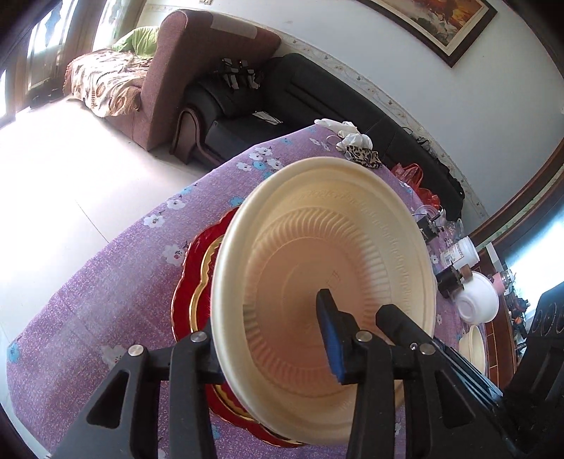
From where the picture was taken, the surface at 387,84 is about 116.3 cm away.
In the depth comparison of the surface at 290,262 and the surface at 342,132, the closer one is the surface at 290,262.
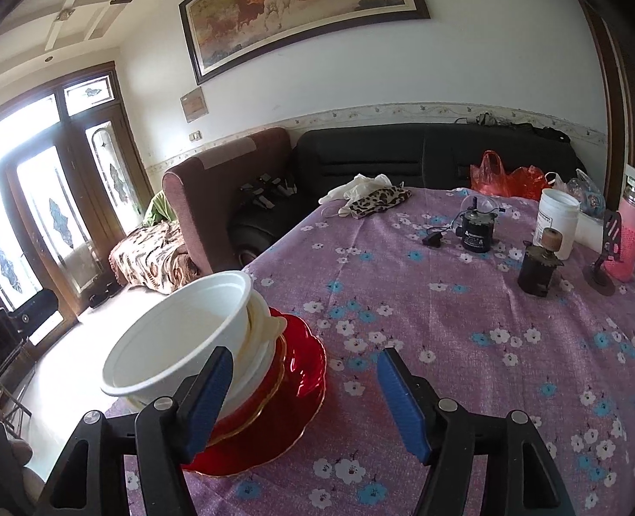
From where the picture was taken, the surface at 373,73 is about 135.7 cm away.
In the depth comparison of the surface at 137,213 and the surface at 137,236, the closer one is the surface at 137,236.
